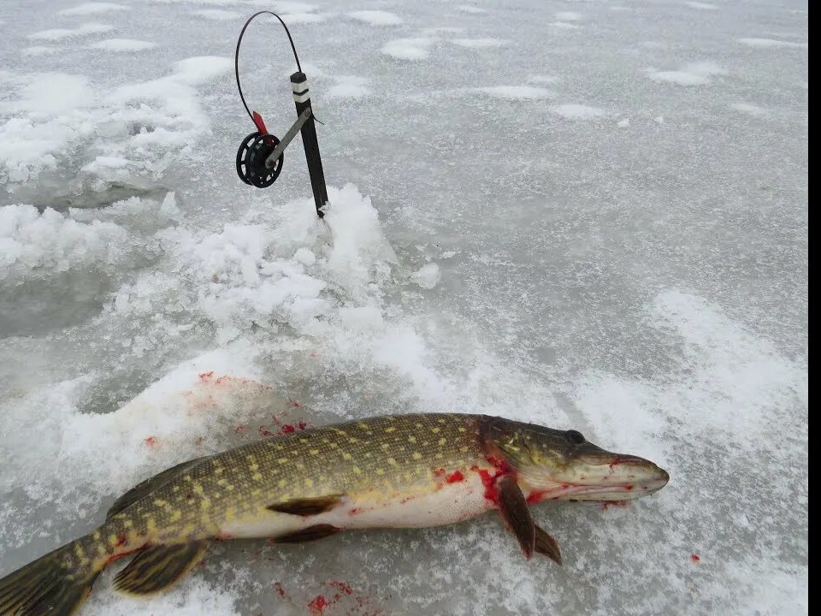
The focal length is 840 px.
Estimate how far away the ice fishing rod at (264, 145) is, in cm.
108.0
